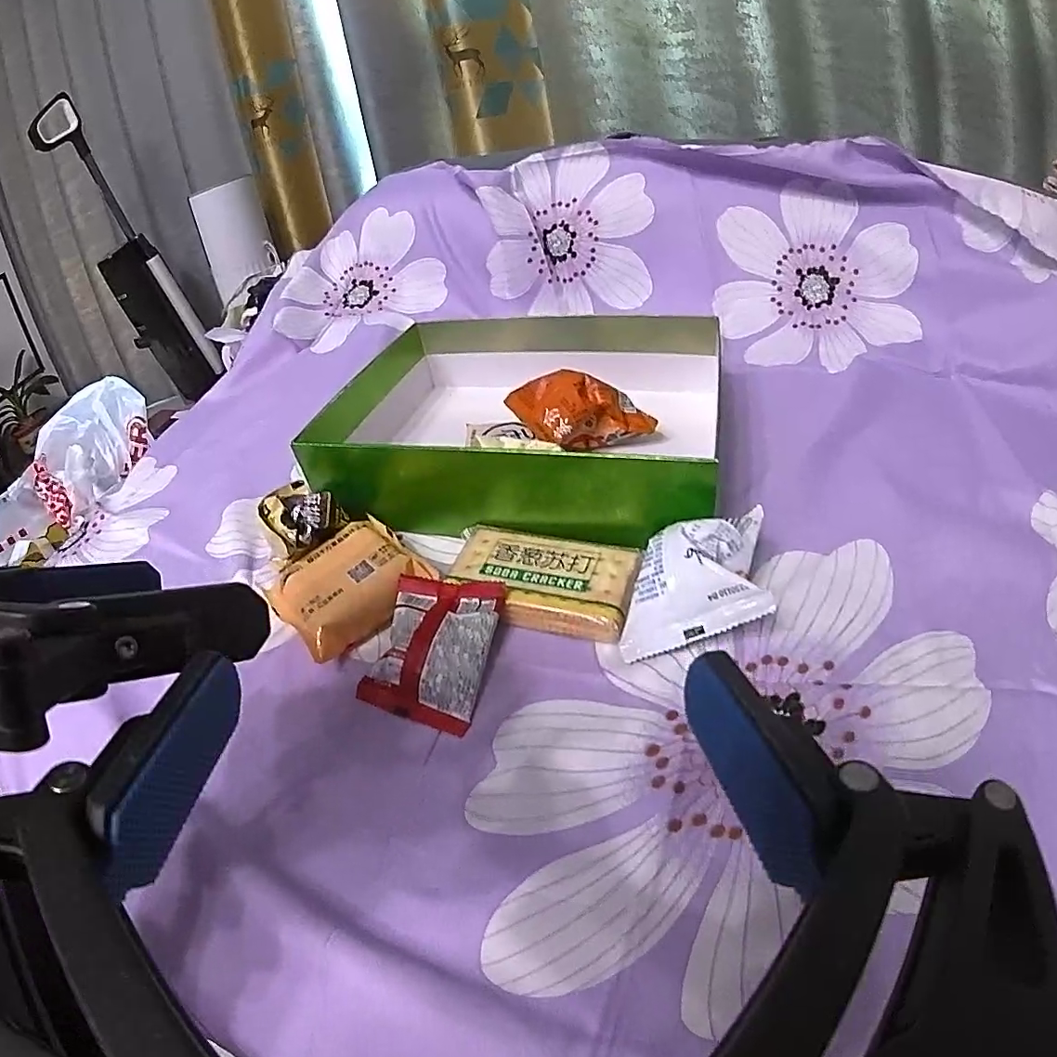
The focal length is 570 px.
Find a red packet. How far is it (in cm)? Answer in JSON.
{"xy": [435, 649], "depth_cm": 26.8}
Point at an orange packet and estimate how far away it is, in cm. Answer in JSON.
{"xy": [580, 410], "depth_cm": 37.5}
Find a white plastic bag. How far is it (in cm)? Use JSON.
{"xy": [85, 457], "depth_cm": 75.9}
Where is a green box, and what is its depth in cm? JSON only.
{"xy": [513, 480], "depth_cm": 31.6}
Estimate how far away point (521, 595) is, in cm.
29.3
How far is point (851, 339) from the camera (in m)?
0.456
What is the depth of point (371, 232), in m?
0.728
